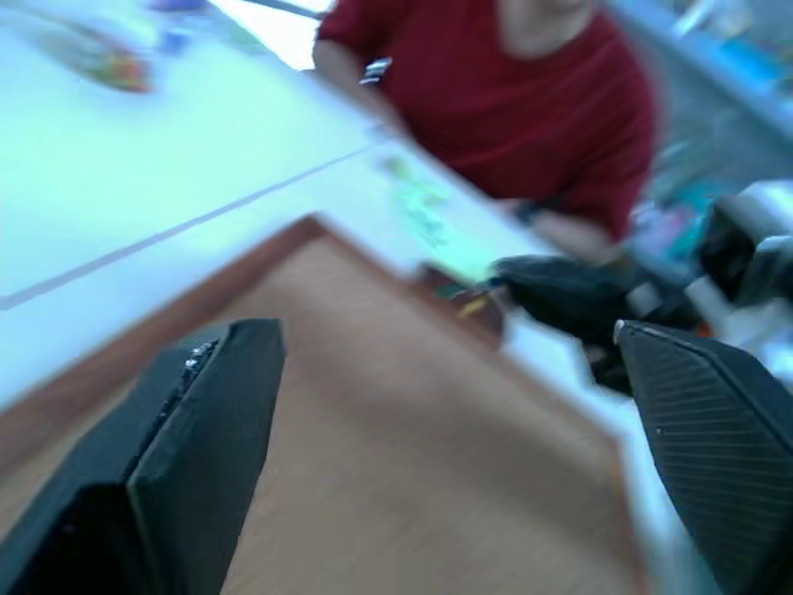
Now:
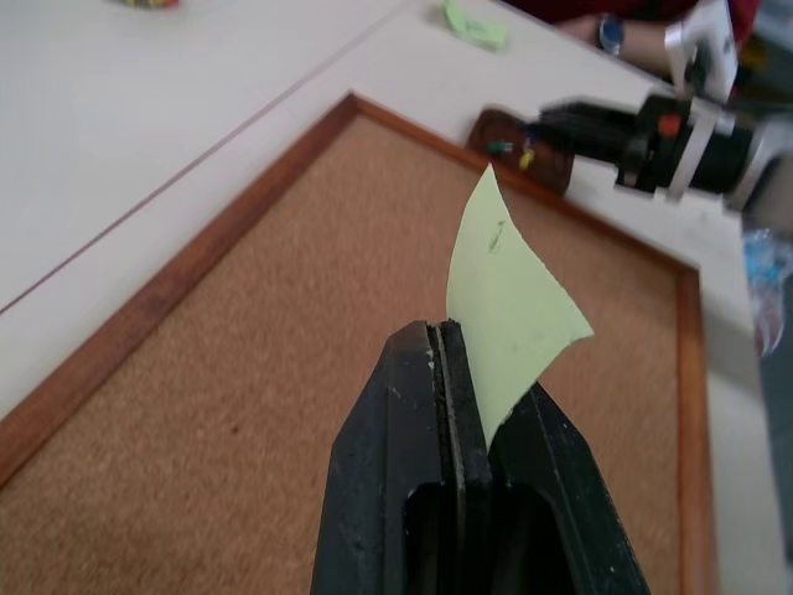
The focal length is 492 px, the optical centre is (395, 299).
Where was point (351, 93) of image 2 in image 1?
[312, 214]
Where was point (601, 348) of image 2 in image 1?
[542, 516]
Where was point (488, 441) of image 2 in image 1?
on the gripper
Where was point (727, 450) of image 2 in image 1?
out of view
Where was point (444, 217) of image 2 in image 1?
[393, 354]
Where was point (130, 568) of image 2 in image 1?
out of view
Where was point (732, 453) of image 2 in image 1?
out of view
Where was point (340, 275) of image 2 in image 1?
[287, 400]
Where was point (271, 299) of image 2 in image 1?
hidden
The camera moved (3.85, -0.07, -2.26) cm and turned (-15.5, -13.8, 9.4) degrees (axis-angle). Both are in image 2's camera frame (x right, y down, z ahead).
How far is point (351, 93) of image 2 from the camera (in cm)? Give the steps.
Match in image 1: (312, 214)
Lens distortion: small
Corrected for the turn = (312, 214) rotated by (15.5, 13.8, -9.4) degrees = (404, 75)
Parallax in x = 404 - 351 = 53 px
Pixels from centre = 404 - 395 = 9 px
Depth = (focal length * move right - pixels from centre * move ahead) / parallax = (492 * 3.85 - 9 * (-2.26)) / 53 = (1894.2 - (-20.34)) / 53 = 1914.54 / 53 = 36.1 cm
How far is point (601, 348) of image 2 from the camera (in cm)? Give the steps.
Match in image 1: (542, 516)
Lens distortion: small
Corrected for the turn = (542, 516) rotated by (15.5, 13.8, -9.4) degrees = (692, 349)
Parallax in x = 692 - 601 = 91 px
Pixels from centre = 692 - 395 = 297 px
Depth = (focal length * move right - pixels from centre * move ahead) / parallax = (492 * 3.85 - 297 * (-2.26)) / 91 = (1894.2 - (-671.22)) / 91 = 2565.42 / 91 = 28.2 cm
